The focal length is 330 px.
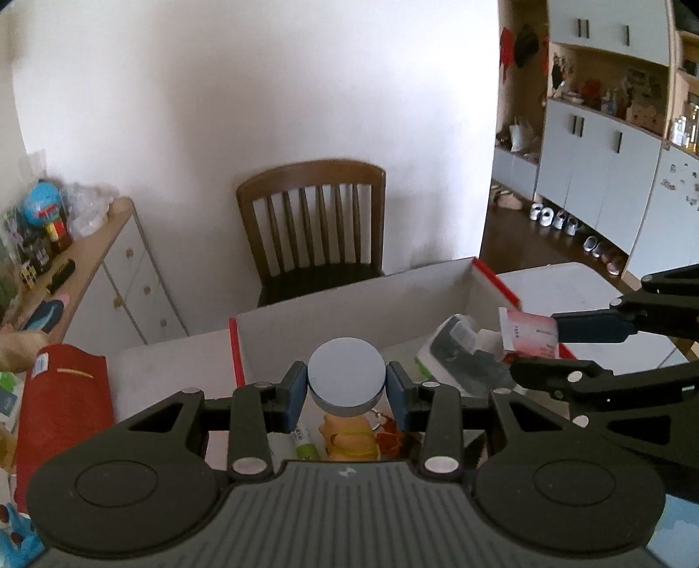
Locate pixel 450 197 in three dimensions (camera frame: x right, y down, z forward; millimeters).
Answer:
(396, -357, 1160)

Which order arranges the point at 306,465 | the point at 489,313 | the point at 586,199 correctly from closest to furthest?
the point at 306,465 < the point at 489,313 < the point at 586,199

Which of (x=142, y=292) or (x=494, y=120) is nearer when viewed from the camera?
(x=142, y=292)

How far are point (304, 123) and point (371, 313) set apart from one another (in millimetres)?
741

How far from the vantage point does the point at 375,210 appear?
99.2 cm

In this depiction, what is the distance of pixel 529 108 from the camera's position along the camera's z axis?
85.03 inches

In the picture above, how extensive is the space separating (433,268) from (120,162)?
938 mm

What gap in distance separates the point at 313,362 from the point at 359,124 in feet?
3.060

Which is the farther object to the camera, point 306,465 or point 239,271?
point 239,271

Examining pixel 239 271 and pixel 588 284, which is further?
pixel 239 271

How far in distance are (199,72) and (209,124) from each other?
16.4cm

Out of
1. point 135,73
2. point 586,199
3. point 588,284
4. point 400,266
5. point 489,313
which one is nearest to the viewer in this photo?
point 489,313

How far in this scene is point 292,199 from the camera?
0.994 m

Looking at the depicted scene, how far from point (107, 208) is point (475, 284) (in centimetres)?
96.4

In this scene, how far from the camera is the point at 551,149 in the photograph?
1.902m

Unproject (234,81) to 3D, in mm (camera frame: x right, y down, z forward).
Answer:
(-308, -581, 732)

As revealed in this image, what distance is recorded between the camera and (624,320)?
0.119m

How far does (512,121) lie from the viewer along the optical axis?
7.803 ft

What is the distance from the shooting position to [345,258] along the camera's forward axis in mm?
1123

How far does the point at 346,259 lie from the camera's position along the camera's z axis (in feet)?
3.708

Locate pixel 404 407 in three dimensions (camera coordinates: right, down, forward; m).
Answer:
(0.019, 0.037, 0.100)

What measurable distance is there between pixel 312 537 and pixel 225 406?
2.35 inches

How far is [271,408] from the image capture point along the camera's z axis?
0.103 meters
